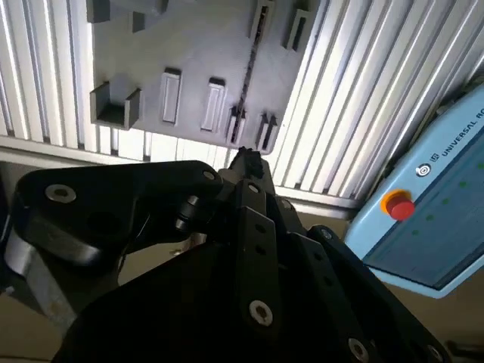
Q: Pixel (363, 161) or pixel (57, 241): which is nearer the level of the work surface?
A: Pixel (363, 161).
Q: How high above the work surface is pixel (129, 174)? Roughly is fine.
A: 10 in.
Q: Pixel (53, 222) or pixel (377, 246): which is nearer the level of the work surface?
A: Pixel (377, 246).
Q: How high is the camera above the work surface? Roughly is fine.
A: 13 in.
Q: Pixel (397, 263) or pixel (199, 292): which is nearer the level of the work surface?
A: Pixel (397, 263).
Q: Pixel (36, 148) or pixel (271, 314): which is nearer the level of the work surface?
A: Pixel (36, 148).
